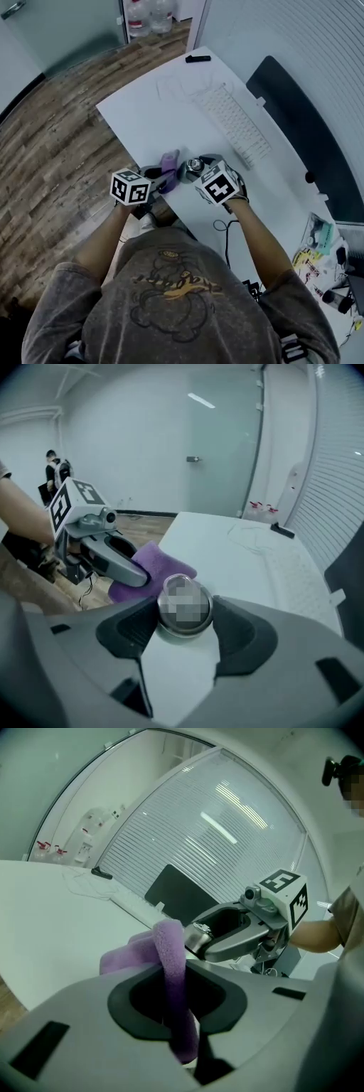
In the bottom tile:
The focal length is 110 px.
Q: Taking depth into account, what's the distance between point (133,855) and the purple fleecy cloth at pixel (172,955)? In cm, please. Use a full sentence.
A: Between point (133,855) and the purple fleecy cloth at pixel (172,955), the distance is 65.0 centimeters.
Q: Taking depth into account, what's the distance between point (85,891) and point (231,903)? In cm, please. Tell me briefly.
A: Between point (85,891) and point (231,903), the distance is 39.1 centimeters.
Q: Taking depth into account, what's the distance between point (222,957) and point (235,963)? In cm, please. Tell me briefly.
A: Between point (222,957) and point (235,963), the distance is 77.3 centimeters.
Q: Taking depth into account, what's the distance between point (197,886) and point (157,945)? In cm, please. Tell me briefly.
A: Between point (197,886) and point (157,945), the distance is 53.3 centimeters.
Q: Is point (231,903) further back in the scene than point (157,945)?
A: Yes.
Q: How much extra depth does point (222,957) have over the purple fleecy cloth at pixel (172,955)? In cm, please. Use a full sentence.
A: Along the viewing axis, point (222,957) lies beyond the purple fleecy cloth at pixel (172,955) by 3.1 centimeters.
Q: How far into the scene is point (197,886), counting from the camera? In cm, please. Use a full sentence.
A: From the viewpoint of this photo, point (197,886) is 59.1 centimeters away.
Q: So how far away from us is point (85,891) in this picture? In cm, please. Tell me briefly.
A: The camera sees point (85,891) at a depth of 25.1 centimeters.
